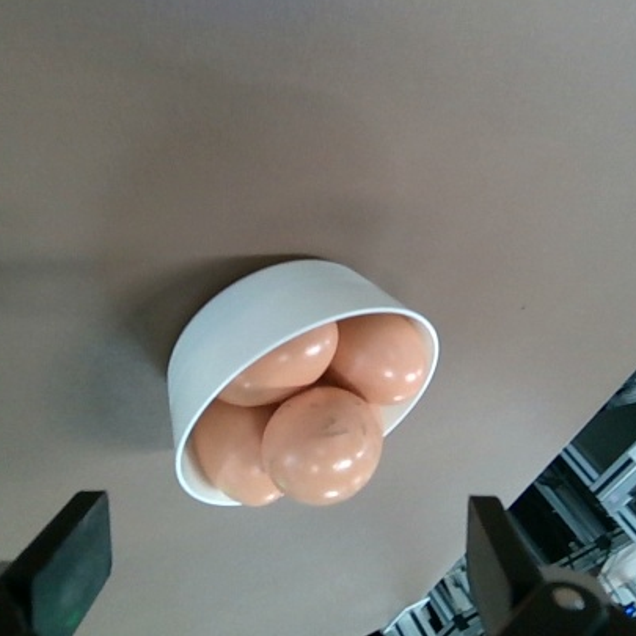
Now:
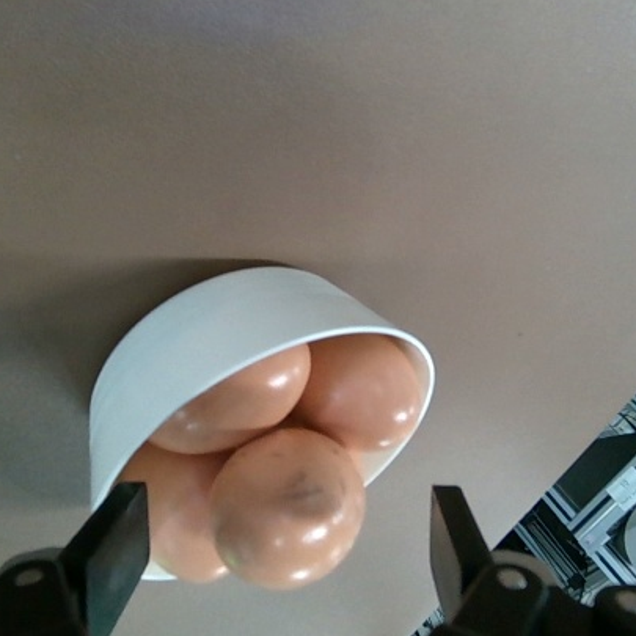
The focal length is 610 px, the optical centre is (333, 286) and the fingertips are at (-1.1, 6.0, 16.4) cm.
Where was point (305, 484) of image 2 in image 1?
[334, 426]
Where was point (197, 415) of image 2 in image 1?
[251, 377]
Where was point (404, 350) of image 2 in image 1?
[414, 326]
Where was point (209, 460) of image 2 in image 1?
[262, 411]
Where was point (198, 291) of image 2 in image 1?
[249, 281]
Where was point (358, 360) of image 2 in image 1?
[377, 333]
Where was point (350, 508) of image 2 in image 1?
[370, 446]
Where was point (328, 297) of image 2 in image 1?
[353, 284]
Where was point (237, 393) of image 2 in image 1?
[282, 360]
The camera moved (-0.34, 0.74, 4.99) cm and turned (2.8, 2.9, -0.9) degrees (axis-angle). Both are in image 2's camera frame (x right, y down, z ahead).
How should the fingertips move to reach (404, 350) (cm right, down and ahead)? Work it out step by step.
Match in image 1: (414, 326)
Lens distortion: small
With the camera's turn undone = (414, 326) rotated by (-2.8, -2.9, 0.9) degrees = (382, 357)
Disparity in x = 382 − 404 = -22 px
Pixels from centre = 382 − 333 = 49 px
Depth = (focal length × move right − pixels from centre × move ahead) ÷ disparity = (610 × (-0.34) − 49 × 4.99) ÷ (-22) = (-207.4 − 244.51) ÷ (-22) = -451.91 ÷ (-22) = 20.5 cm
Right of the camera = (x − centre x) × depth ÷ focal length = (404 − 333) × 20.5 ÷ 610 = 2.4 cm
Down from the camera = (y − centre y) × depth ÷ focal length = (350 − 286) × 20.5 ÷ 610 = 2.2 cm
From the fingertips = (right, down, depth) − fingertips = (2.4, 2.2, 20.5) − (-1.1, 6.0, 16.4) = (3.5, -3.8, 4.1) cm
Would the fingertips close on that exact spot? no
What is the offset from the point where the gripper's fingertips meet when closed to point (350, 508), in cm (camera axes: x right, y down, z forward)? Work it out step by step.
Match in image 1: (370, 446)
Lens distortion: small
With the camera's turn undone = (370, 446) rotated by (-2.8, -2.9, 0.9) degrees = (337, 478)
Disparity in y = 478 − 508 = -30 px
Pixels from centre = 478 − 286 = 192 px
Depth = (focal length × move down − pixels from centre × move ahead) ÷ disparity = (610 × 0.74 − 192 × 4.99) ÷ (-30) = (451.4 − 958.08) ÷ (-30) = -506.68 ÷ (-30) = 16.9 cm
Right of the camera = (x − centre x) × depth ÷ focal length = (350 − 333) × 16.9 ÷ 610 = 0.5 cm
Down from the camera = (y − centre y) × depth ÷ focal length = (508 − 286) × 16.9 ÷ 610 = 6.2 cm
From the fingertips = (right, down, depth) − fingertips = (0.5, 6.2, 16.9) − (-1.1, 6.0, 16.4) = (1.6, 0.2, 0.5) cm
Would the fingertips close on that exact spot? yes
